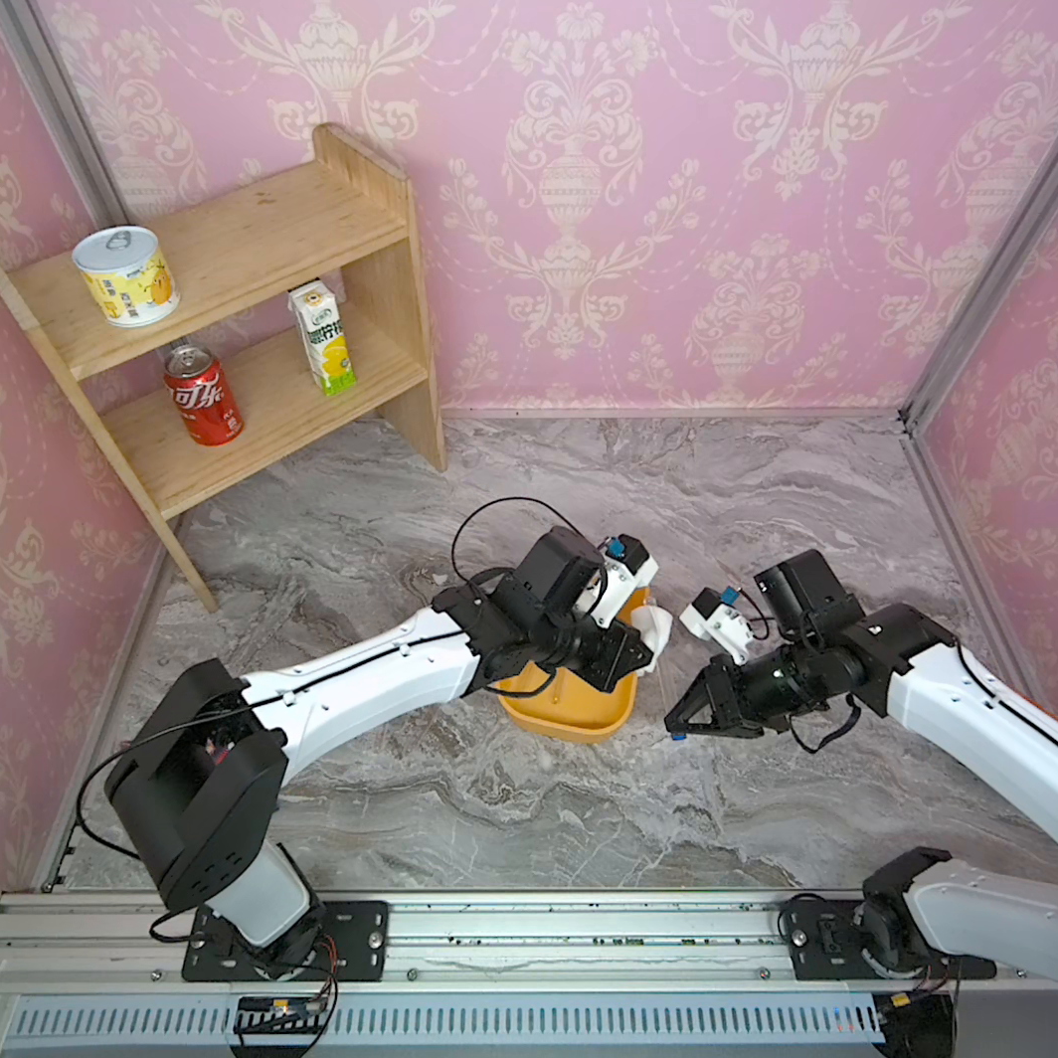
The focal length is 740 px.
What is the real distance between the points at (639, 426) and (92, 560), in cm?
81.6
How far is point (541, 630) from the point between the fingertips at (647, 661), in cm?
18.2
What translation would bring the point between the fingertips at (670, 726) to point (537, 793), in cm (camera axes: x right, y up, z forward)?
-13.6, -10.8, 9.0
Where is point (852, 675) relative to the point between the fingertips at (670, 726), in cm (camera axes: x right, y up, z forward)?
10.6, 10.0, -18.3
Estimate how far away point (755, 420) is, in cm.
122.2
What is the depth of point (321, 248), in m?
0.80
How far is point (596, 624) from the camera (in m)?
0.72
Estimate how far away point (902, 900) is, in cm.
64.3
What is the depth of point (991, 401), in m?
1.07
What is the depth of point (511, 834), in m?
0.82
